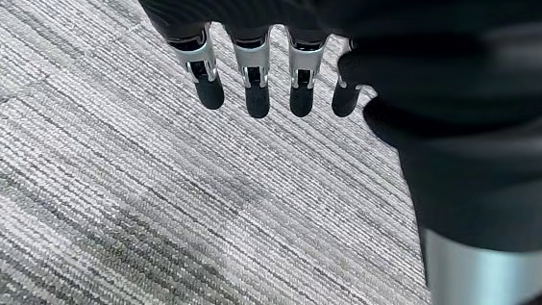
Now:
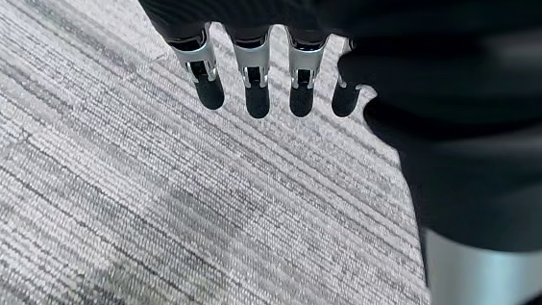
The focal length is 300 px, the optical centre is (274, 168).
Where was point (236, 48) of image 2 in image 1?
on the gripper
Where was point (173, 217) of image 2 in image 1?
[177, 155]
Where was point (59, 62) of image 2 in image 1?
[68, 10]
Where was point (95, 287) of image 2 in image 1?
[112, 205]
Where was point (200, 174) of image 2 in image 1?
[201, 120]
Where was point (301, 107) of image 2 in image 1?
on the gripper
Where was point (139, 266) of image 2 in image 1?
[149, 191]
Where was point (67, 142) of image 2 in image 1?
[81, 84]
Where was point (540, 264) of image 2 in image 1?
on the gripper
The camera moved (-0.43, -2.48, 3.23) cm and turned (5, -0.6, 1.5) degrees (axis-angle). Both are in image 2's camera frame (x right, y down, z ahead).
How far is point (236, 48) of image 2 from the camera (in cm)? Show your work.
Same point in image 1: it moves with the camera, so can't triangulate
Depth ≈ 13.8 cm
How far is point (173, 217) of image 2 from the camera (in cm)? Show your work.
Same point in image 1: (177, 155)
Lens distortion: small
With the camera's turn undone = (177, 155) rotated by (-5, 0.6, -1.5) degrees = (180, 184)
Parallax in y = 184 − 217 = -33 px
Pixels from centre = 184 − 168 = 16 px
Depth = (focal length × move down − pixels from centre × move ahead) ÷ parallax = (300 × (-2.48) − 16 × 3.23) ÷ (-33) = (-744 − 51.68) ÷ (-33) = -795.68 ÷ (-33) = 24.1 cm
